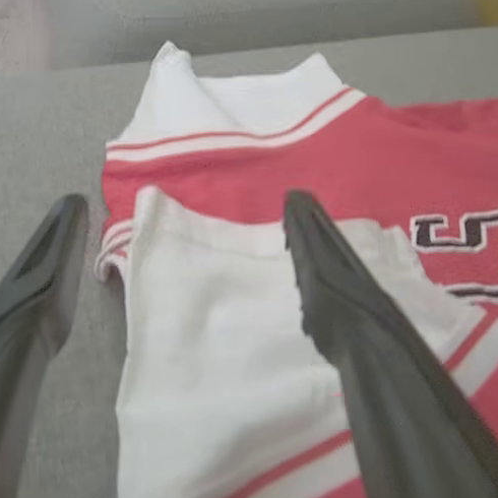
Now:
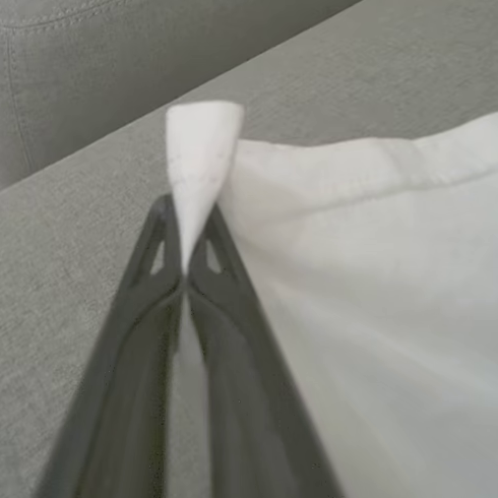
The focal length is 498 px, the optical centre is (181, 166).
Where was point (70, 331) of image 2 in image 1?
[101, 88]
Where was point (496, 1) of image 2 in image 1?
[407, 40]
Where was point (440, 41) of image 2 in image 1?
[358, 46]
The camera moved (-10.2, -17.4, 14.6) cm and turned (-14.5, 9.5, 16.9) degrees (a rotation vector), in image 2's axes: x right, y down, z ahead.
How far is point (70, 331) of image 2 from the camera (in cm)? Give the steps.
Match in image 1: (101, 88)
Lens distortion: small
With the camera's turn undone = (101, 88) rotated by (14.5, -9.5, -16.9) degrees = (-37, -11)
Parallax in y = -11 - 331 = -342 px
Pixels from centre = -11 - 166 = -177 px
Depth = (focal length * move down - pixels from centre * move ahead) / parallax = (498 * (-17.4) - (-177) * 14.6) / (-342) = (-8665.2 - (-2584.2)) / (-342) = -6081 / (-342) = 17.8 cm
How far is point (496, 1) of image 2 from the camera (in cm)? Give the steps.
Match in image 1: (407, 40)
Lens distortion: too large to triangulate
Depth by eye: about 27.3 cm
